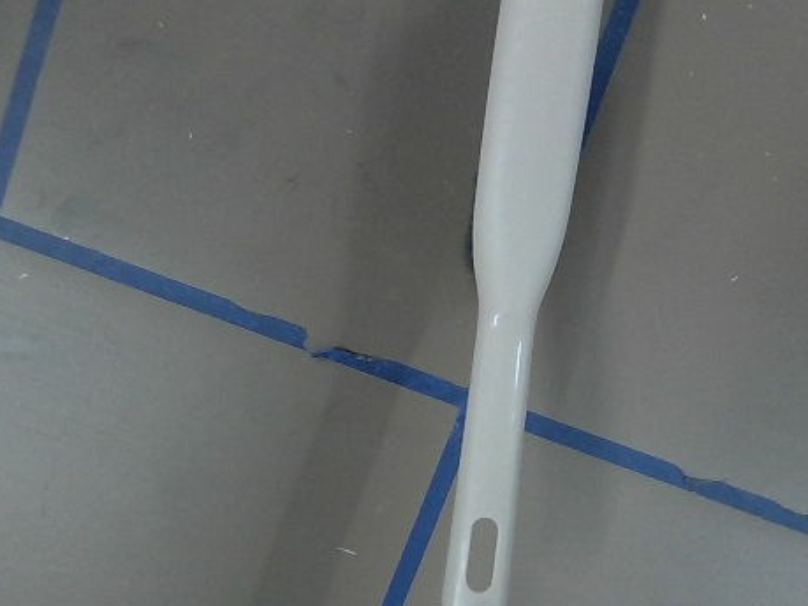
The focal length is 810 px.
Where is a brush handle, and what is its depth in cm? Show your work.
Location: (483, 524)
Opposite edges: (459, 465), (519, 472)
Size in the image = sqrt((519 - 459)^2 + (472 - 465)^2) = 60 px
True size ≈ 2.3 cm
Distance from the camera = focal length * true size / size in the image = 810 * 2.3 / 60 = 31.0 cm
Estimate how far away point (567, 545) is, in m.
0.397
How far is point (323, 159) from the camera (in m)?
0.367
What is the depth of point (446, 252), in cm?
37.4
